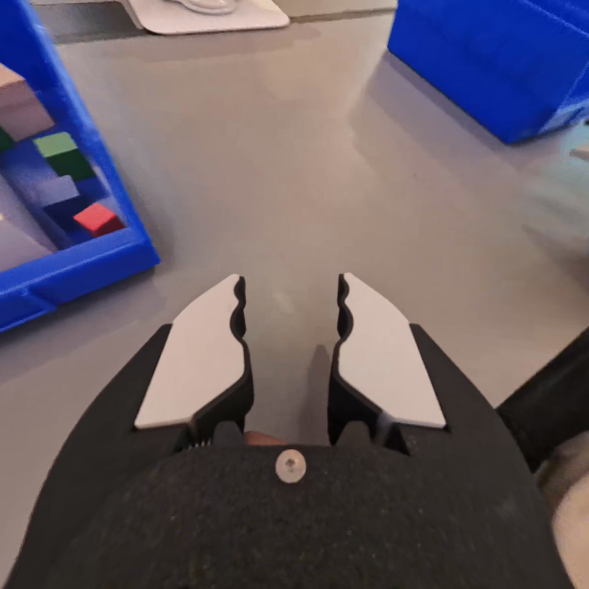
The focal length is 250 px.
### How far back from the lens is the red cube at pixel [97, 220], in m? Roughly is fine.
It's roughly 0.18m from the lens.

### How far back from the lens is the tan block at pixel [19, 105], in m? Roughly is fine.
It's roughly 0.22m from the lens.

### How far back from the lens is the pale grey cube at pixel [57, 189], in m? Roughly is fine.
It's roughly 0.18m from the lens.

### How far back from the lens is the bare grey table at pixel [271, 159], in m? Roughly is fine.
It's roughly 0.26m from the lens.

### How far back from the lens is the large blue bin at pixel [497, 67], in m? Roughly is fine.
It's roughly 0.29m from the lens.

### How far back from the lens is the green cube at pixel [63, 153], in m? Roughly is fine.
It's roughly 0.20m from the lens.

